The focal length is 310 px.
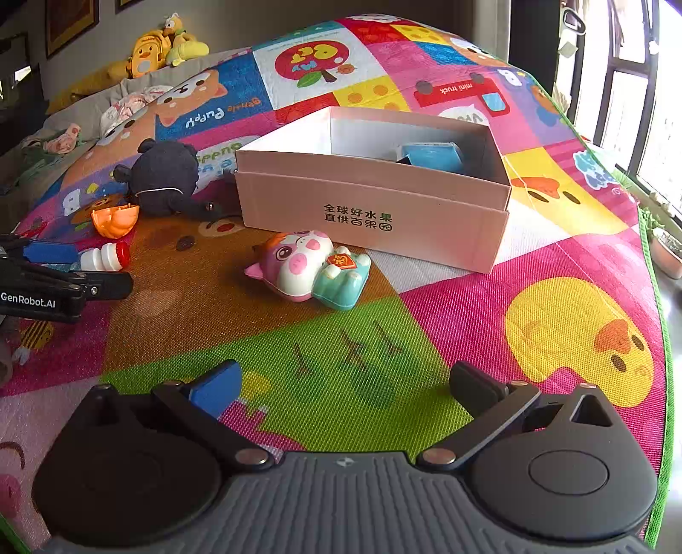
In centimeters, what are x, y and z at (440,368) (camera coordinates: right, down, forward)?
(5.0, 4.2, 15.8)

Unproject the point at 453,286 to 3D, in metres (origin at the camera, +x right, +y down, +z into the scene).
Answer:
(0.072, -0.001, 0.204)

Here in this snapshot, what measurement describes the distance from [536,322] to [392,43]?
55.3 centimetres

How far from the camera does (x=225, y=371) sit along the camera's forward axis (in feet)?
0.385

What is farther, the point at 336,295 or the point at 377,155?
the point at 377,155

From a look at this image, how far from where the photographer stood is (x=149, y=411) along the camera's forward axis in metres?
0.073

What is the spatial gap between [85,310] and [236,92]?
429mm

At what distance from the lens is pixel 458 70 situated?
0.425 metres

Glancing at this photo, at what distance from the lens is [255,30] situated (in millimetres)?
1005

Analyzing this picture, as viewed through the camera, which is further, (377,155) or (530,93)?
(530,93)

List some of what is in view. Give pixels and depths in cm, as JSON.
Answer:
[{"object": "open pink box", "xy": [371, 213], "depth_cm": 21.1}, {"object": "blue packet", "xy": [431, 156], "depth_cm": 26.3}, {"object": "pink cat toy", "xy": [311, 269], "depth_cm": 17.1}]

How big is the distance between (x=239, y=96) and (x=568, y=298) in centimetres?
52.8

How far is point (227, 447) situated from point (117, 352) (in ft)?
0.512

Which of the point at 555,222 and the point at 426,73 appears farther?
the point at 426,73

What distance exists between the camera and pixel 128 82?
3.490ft

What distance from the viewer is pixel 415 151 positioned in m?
0.273

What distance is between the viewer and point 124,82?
3.489 feet

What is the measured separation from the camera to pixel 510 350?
0.535 feet
